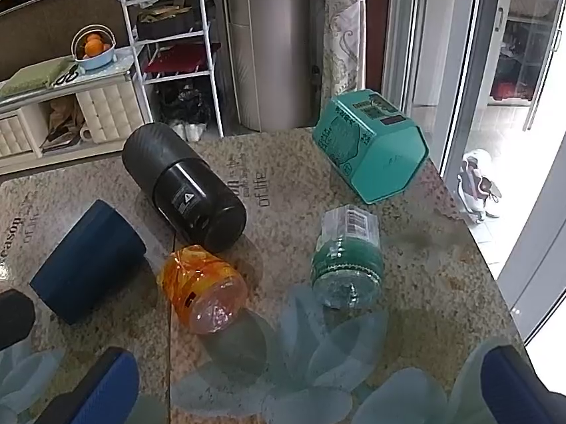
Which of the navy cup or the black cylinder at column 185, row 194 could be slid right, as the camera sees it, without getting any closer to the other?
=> the black cylinder
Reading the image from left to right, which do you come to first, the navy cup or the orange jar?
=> the navy cup
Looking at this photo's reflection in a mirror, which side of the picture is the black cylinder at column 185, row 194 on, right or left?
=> right
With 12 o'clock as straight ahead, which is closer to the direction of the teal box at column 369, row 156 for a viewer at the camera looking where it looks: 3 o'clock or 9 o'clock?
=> 3 o'clock
